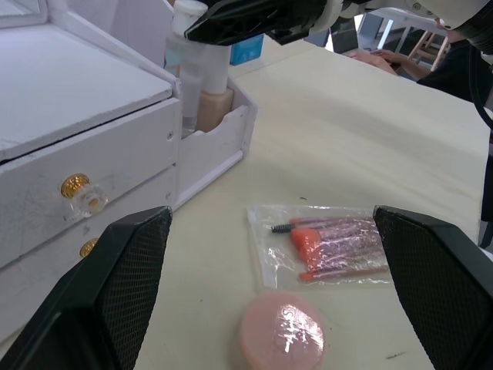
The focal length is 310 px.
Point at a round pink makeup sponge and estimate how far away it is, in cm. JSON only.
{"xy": [281, 333], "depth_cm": 19.6}
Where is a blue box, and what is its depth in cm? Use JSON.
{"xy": [247, 50], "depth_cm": 54.8}
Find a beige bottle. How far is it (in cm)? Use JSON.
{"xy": [216, 96], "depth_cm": 28.3}
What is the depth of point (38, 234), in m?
0.153
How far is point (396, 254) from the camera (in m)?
0.088
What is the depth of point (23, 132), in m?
0.136
